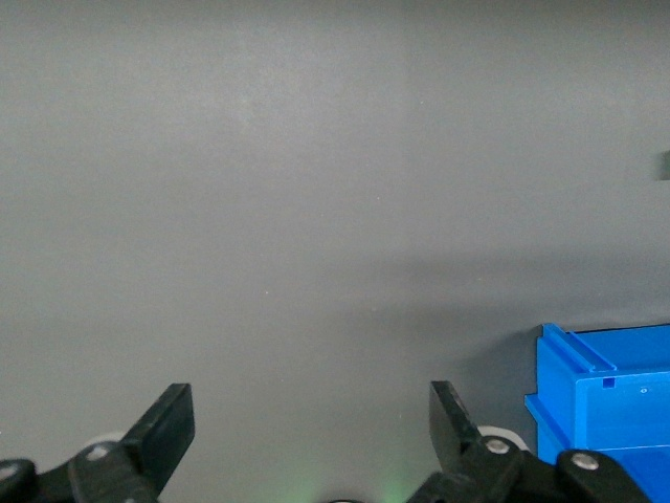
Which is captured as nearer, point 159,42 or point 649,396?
point 159,42

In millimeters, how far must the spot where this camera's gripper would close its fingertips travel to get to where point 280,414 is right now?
525

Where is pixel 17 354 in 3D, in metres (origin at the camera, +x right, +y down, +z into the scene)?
(-0.512, 0.157, 0.641)

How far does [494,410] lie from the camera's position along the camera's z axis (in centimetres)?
62.8

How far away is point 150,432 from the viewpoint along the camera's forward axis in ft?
0.387

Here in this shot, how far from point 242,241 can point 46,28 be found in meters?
0.370

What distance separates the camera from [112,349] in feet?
2.075

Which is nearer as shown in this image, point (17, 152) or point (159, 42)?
point (159, 42)

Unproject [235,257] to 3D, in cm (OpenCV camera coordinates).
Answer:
(-15.0, 0.2, 58.8)

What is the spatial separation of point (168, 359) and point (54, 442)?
264mm

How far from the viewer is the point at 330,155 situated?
548 millimetres

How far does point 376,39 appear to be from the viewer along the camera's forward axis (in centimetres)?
51.1

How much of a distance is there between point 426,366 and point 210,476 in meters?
0.411

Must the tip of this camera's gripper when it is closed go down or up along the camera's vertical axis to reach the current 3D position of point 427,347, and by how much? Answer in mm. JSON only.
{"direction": "down", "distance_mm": 75}

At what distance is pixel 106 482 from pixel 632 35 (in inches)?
26.21

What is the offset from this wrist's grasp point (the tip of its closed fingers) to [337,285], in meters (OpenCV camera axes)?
(0.009, -0.019, 0.428)

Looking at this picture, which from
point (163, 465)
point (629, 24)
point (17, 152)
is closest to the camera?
point (163, 465)

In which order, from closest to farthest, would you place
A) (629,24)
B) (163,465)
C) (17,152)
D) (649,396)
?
(163,465)
(629,24)
(17,152)
(649,396)

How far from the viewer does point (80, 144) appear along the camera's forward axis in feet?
1.832

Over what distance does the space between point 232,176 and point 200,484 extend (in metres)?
0.523

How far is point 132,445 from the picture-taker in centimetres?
11.4

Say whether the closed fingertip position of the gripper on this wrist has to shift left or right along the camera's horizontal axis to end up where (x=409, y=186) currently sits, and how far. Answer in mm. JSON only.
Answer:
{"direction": "right", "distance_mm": 108}

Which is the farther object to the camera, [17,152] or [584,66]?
[17,152]

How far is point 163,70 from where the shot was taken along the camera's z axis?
0.531 meters

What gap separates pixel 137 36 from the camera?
20.55 inches

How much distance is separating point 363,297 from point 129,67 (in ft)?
1.458

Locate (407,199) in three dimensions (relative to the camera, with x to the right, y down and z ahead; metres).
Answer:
(0.095, -0.077, 0.558)
